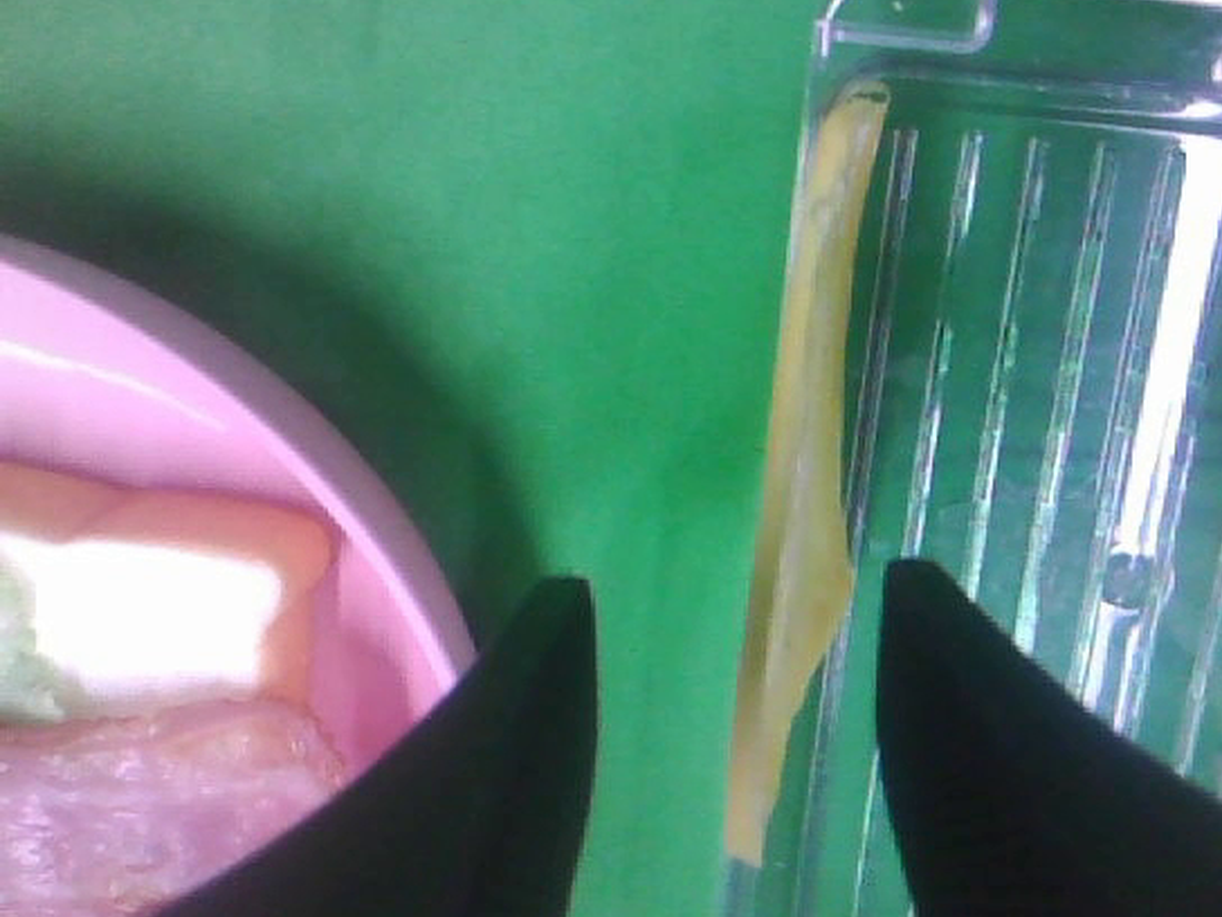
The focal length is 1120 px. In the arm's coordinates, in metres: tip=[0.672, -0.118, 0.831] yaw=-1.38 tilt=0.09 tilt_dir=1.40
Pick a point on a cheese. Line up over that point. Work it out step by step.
Cheese: pixel (151, 601)
Going straight down, the gripper lands at: (751, 376)
Gap right in the image: about -0.099 m
Gap up in the image: about -0.033 m
Image right, in the arm's axes = (cos(yaw), sin(yaw)) = (cos(-1.38), sin(-1.38)) = (0.190, -0.982)
Image up, in the arm's axes = (-sin(yaw), cos(yaw)) = (0.982, 0.190)
Move = gap right * image right + gap up * image up = -0.099 * (0.190, -0.982) + (-0.033) * (0.982, 0.190) = (-0.051, 0.091) m
Target = tip + move = (0.672, -0.118) + (-0.051, 0.091) = (0.621, -0.027) m
Distance to move = sqrt((-0.051)^2 + 0.091^2) = 0.104 m
Already lined up (within 0.02 m)? 0.104 >= 0.02, so no
